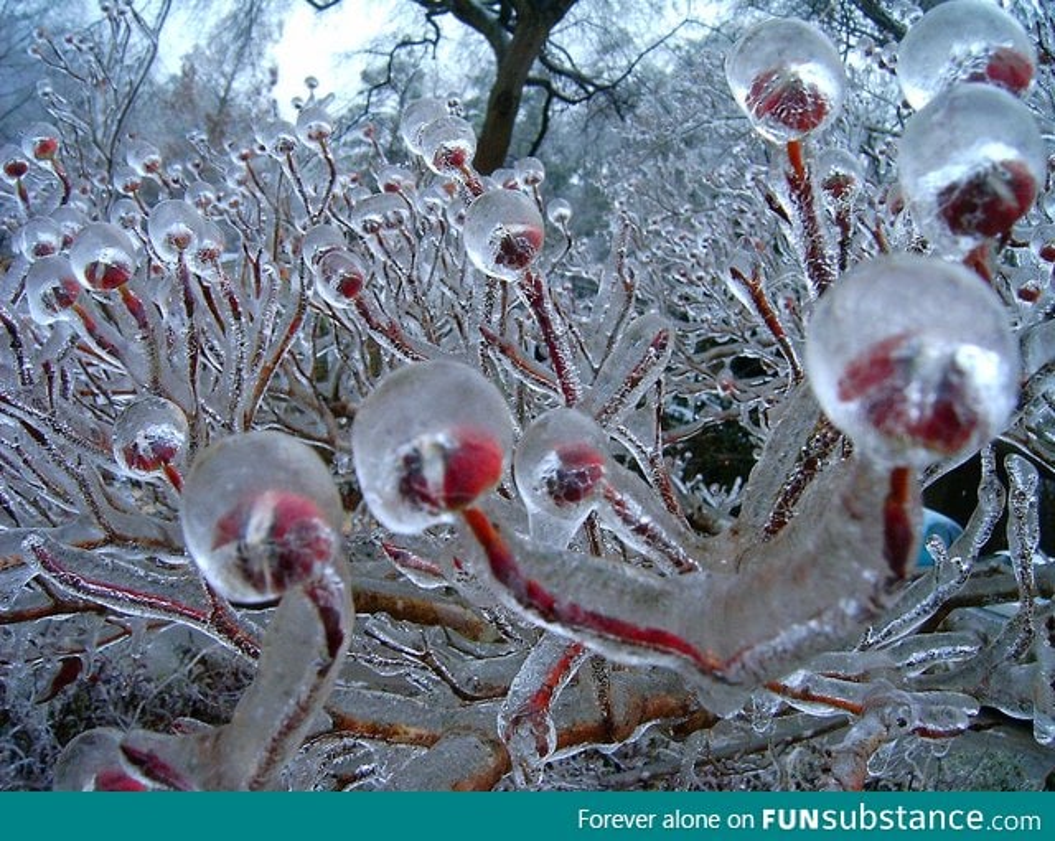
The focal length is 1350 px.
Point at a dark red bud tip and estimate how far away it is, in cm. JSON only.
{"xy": [907, 399], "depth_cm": 12.3}
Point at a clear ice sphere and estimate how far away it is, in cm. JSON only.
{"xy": [914, 360], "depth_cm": 12.3}
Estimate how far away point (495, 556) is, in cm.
14.7
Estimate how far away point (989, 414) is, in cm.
12.4
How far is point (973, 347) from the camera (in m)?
0.12
